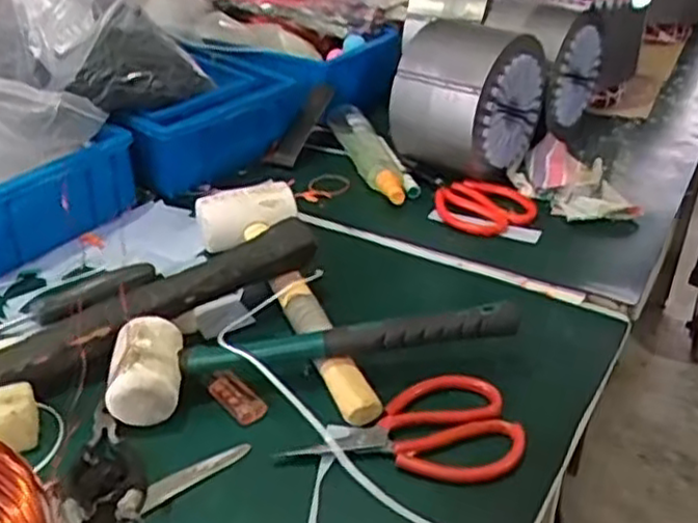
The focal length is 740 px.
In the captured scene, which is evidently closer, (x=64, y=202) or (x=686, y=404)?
(x=64, y=202)

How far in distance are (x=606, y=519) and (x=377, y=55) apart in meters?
0.874

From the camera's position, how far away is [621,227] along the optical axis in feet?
2.380

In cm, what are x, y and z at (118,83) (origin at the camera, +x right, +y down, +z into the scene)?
(-22.3, -17.3, 71.9)

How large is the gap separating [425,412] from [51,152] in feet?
1.349

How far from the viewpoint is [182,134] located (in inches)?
28.93

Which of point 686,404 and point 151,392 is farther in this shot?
point 686,404

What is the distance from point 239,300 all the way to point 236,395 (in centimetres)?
12.4

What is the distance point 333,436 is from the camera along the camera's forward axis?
486 millimetres

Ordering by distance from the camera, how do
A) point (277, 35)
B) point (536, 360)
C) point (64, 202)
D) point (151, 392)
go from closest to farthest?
1. point (151, 392)
2. point (536, 360)
3. point (64, 202)
4. point (277, 35)

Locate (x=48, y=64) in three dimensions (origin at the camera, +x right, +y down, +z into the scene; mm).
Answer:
(-265, -174, 655)

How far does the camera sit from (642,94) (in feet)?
3.794

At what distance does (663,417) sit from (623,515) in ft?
0.867

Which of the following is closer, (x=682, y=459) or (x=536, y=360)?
(x=536, y=360)

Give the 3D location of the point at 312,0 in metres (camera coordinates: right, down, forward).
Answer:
(-0.049, -0.346, 0.982)

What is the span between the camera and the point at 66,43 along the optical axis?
2.291 feet

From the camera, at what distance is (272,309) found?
58.9 centimetres

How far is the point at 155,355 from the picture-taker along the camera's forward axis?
1.640ft

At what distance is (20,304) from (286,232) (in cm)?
23.7

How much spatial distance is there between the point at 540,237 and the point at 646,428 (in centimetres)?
89.0

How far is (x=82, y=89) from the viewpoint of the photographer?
0.676m

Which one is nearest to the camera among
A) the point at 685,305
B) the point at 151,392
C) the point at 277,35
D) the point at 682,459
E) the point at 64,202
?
the point at 151,392

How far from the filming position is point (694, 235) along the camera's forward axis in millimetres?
1646
